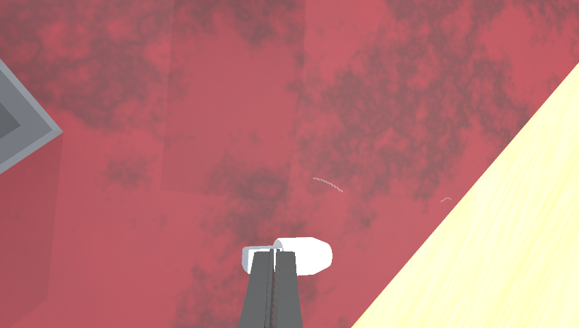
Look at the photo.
- measured distance point x=442, y=213 to the plug near x=304, y=249: 7.3 cm
- estimated depth of point x=442, y=213: 18.4 cm
- estimated depth of the plug near x=304, y=249: 14.6 cm
- camera depth of point x=181, y=26: 13.8 cm
